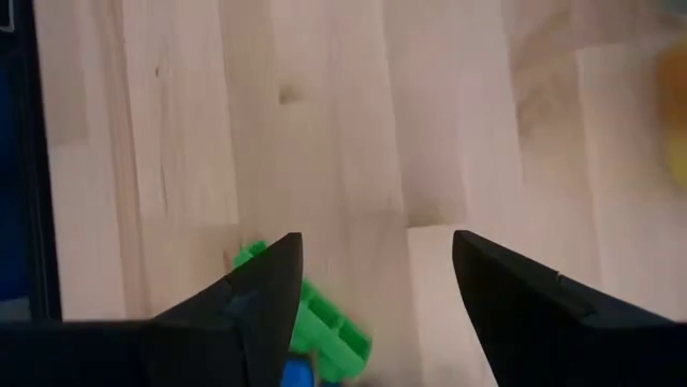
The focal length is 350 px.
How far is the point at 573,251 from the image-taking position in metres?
0.263

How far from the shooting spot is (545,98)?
0.266 metres

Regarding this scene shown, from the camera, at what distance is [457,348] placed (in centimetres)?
27.6

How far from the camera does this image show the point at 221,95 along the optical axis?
1.000 ft

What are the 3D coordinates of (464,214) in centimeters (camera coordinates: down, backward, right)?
(1.6, -27.5, 9.6)

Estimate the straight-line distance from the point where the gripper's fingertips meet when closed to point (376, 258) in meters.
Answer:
0.180

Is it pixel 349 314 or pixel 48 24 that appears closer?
pixel 349 314

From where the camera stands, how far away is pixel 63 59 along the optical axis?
0.328 meters

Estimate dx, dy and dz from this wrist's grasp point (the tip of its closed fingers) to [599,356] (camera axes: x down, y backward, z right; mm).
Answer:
(7, 56, 29)

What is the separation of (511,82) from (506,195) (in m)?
0.088

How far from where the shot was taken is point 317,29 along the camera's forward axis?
29.2 cm

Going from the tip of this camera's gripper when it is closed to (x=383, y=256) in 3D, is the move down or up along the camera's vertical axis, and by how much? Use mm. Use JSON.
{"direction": "down", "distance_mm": 32}

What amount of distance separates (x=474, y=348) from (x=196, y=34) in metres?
0.353

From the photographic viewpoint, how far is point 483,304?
8.8cm

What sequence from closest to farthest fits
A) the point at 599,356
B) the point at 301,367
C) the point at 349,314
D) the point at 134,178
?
the point at 599,356
the point at 301,367
the point at 349,314
the point at 134,178

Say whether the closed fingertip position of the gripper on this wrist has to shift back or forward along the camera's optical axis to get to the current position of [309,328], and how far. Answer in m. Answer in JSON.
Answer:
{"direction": "forward", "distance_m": 0.150}

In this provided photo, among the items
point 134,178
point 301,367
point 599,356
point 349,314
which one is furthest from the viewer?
point 134,178

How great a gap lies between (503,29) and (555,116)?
79 mm

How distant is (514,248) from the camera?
0.269 meters

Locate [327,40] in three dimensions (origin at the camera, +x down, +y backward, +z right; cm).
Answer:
(-12.8, -29.1, -1.2)

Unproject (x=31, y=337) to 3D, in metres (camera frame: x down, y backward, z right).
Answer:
(0.015, -0.035, -0.032)

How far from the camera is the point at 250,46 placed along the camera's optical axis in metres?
0.301

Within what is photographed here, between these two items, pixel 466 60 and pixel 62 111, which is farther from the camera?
pixel 62 111

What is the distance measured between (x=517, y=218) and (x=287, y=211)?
185 millimetres

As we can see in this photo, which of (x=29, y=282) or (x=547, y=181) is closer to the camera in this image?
(x=547, y=181)

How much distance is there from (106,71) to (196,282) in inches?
8.35
